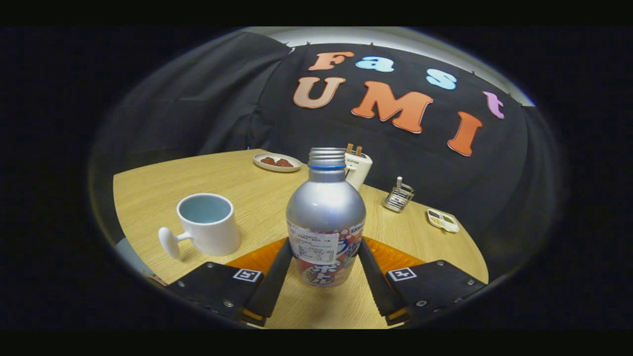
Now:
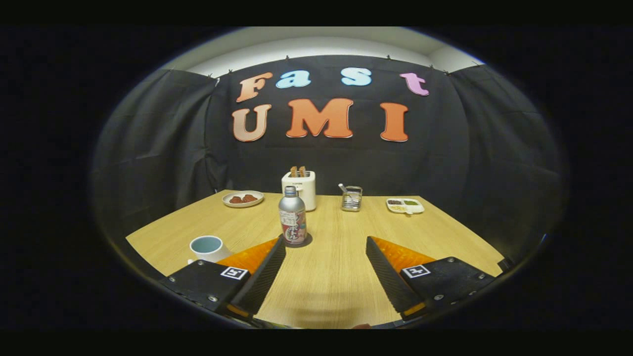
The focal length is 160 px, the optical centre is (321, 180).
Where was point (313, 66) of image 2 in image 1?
[399, 58]
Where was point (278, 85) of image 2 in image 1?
[358, 64]
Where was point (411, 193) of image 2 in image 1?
[447, 210]
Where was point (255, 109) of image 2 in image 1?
[326, 79]
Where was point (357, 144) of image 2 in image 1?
[421, 143]
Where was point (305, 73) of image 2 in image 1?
[390, 61]
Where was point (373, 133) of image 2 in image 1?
[441, 138]
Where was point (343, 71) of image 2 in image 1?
[429, 70]
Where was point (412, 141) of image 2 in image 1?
[474, 158]
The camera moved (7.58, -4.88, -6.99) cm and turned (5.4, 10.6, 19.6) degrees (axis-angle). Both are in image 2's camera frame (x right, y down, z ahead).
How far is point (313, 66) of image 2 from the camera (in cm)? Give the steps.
Same point in image 1: (399, 58)
Lens distortion: too large to triangulate
Depth by eye ≈ 69.5 cm
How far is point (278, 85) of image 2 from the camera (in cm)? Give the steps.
Same point in image 1: (358, 64)
Lens distortion: too large to triangulate
Depth by eye ≈ 77.8 cm
